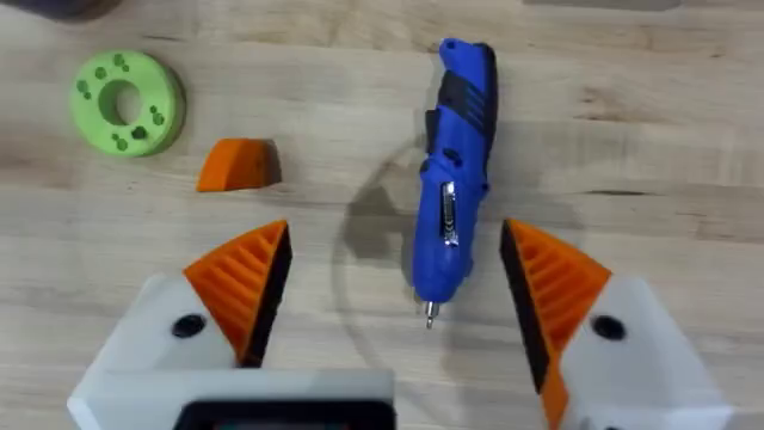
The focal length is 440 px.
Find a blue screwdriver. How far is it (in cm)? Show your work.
Location: (460, 121)
Opposite edges: (444, 302), (467, 42)
Size in the image = sqrt((467 - 444)^2 + (302 - 42)^2) = 261 px
True size: about 19.8 cm
Distance from the camera = focal length * true size / size in the image = 440 * 19.8 / 261 = 33.4 cm
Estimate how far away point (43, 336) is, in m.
0.402
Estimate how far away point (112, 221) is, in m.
0.388
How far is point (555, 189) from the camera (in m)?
0.363
